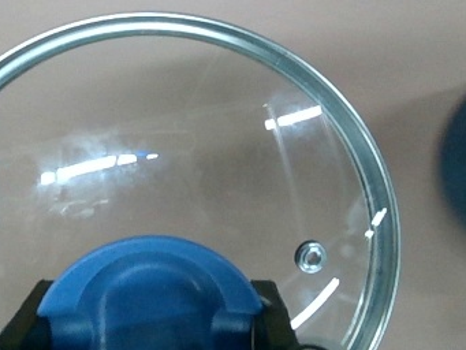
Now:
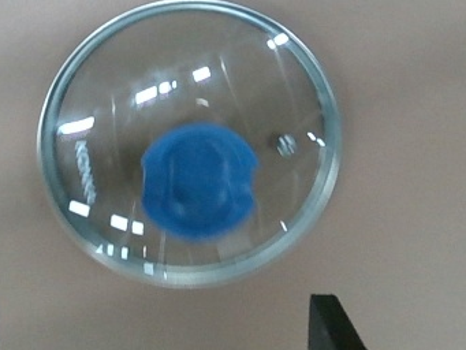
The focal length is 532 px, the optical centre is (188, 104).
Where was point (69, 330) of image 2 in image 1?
out of view
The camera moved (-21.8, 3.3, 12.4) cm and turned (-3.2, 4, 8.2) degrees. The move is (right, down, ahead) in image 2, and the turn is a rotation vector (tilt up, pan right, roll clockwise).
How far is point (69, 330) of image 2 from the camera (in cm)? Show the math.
Same point in image 1: out of view, so can't triangulate
Depth ~ 33.0 cm
